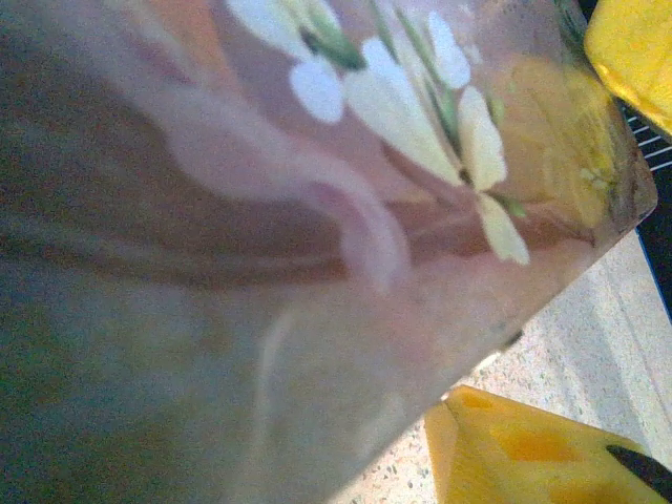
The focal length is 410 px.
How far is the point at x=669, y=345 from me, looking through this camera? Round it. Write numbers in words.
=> forty-four centimetres
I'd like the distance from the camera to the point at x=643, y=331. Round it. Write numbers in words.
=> thirty-nine centimetres
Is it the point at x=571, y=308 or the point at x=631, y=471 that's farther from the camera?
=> the point at x=571, y=308
